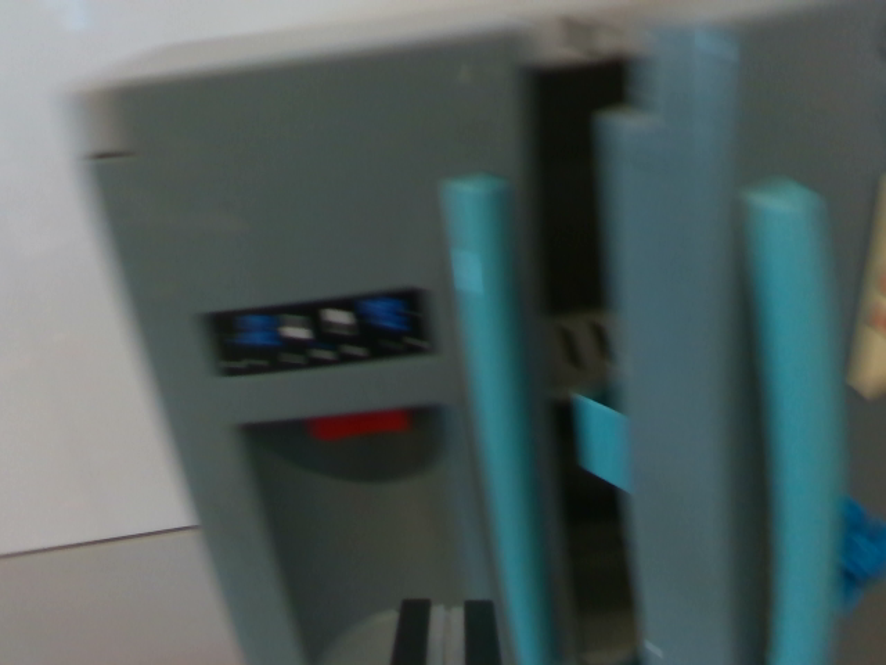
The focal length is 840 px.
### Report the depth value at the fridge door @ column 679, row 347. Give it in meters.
0.270

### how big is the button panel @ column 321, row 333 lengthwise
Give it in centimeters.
8.5

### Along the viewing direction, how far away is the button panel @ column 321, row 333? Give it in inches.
13.2

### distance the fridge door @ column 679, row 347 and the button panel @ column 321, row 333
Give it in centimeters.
14.1

